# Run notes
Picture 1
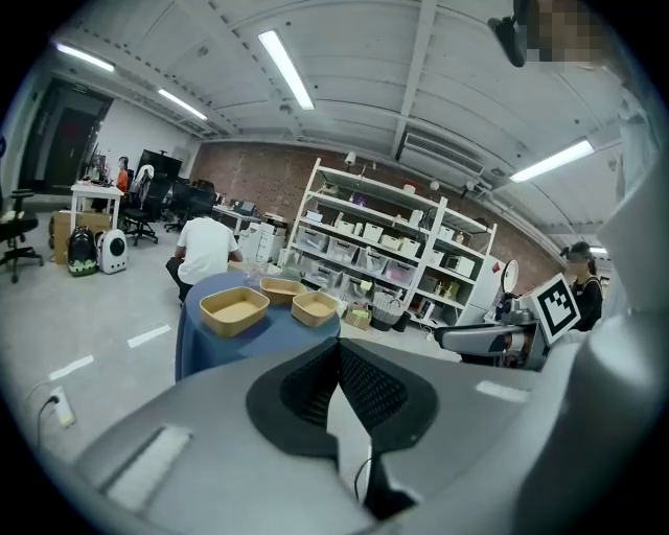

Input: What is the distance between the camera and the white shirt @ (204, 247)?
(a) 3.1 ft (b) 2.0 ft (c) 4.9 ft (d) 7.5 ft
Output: (a) 3.1 ft
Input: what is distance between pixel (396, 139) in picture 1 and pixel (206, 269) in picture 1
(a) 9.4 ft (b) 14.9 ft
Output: (a) 9.4 ft
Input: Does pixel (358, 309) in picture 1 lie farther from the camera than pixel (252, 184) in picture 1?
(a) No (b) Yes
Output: (a) No
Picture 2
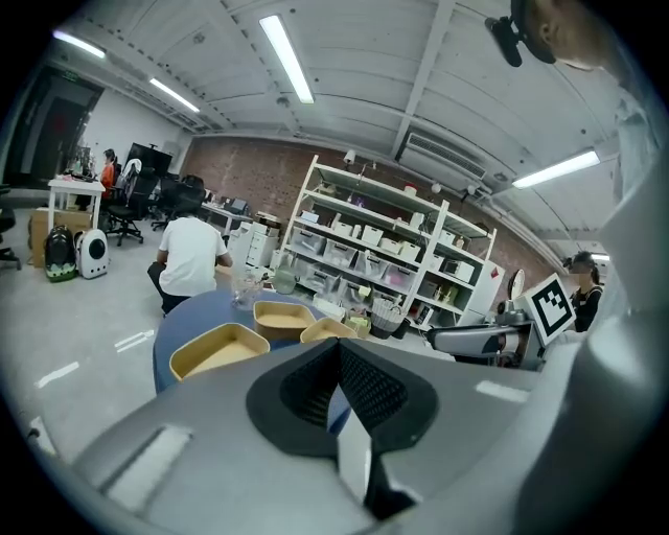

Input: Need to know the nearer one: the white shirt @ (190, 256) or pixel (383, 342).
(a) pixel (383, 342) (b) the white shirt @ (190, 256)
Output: (b) the white shirt @ (190, 256)
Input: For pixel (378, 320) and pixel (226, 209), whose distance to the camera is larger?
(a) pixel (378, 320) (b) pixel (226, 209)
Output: (b) pixel (226, 209)
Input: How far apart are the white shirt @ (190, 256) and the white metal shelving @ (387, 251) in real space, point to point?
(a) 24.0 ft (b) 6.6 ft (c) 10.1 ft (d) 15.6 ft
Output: (b) 6.6 ft
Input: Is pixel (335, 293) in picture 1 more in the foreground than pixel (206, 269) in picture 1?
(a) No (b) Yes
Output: (a) No
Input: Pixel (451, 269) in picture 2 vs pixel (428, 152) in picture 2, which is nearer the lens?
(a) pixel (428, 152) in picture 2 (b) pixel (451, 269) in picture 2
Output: (a) pixel (428, 152) in picture 2
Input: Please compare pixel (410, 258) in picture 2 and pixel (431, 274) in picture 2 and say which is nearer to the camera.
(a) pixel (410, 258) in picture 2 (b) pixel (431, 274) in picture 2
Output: (a) pixel (410, 258) in picture 2
